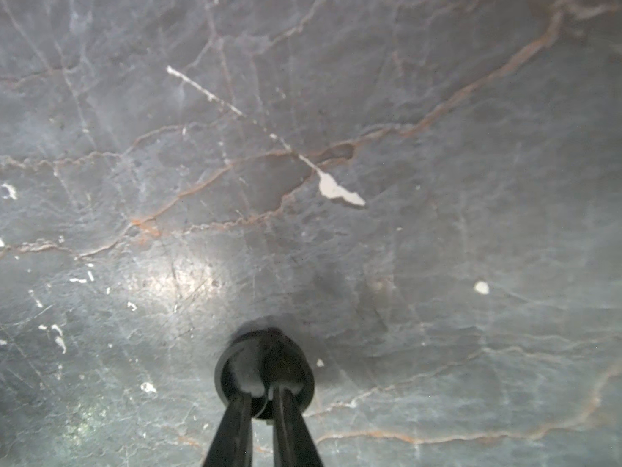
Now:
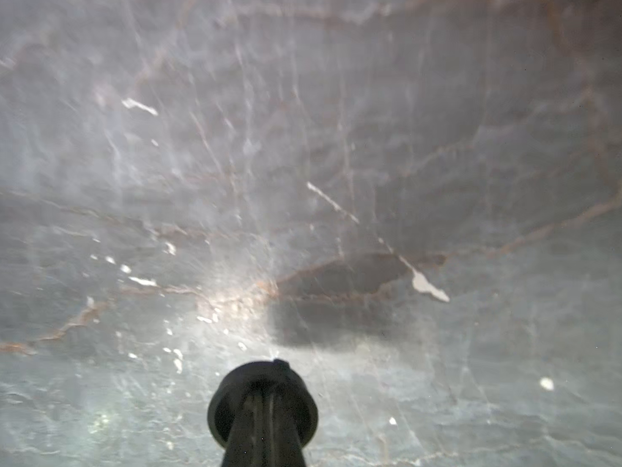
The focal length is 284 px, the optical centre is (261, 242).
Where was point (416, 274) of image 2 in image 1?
[322, 176]
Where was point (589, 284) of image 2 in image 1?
[521, 156]
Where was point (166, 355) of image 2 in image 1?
[43, 333]
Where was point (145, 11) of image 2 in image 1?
out of view
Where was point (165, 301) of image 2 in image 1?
[23, 265]
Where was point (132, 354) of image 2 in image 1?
[1, 340]
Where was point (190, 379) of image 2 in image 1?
[81, 358]
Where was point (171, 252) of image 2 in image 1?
[12, 197]
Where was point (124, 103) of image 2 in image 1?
out of view
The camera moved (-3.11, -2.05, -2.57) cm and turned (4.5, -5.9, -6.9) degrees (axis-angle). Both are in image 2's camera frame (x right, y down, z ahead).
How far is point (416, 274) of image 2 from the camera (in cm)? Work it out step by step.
In image 1: (322, 176)
Lens distortion: small
With the camera's turn undone = (322, 176) rotated by (-4.5, 5.9, 6.9) degrees = (359, 207)
Parallax in y = 207 - 274 = -67 px
Pixels from centre = 207 - 242 = -35 px
Depth = (focal length * move down - pixels from centre * move ahead) / parallax = (284 * (-2.05) - (-35) * (-2.57)) / (-67) = (-582.2 - 89.95) / (-67) = -672.15 / (-67) = 10.0 cm
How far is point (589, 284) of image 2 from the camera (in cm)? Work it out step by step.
In image 1: (521, 156)
Lens distortion: small
With the camera's turn undone = (521, 156) rotated by (-4.5, 5.9, 6.9) degrees = (583, 208)
Parallax in y = 208 - 284 = -76 px
Pixels from centre = 208 - 242 = -34 px
Depth = (focal length * move down - pixels from centre * move ahead) / parallax = (284 * (-2.05) - (-34) * (-2.57)) / (-76) = (-582.2 - 87.38) / (-76) = -669.58 / (-76) = 8.8 cm
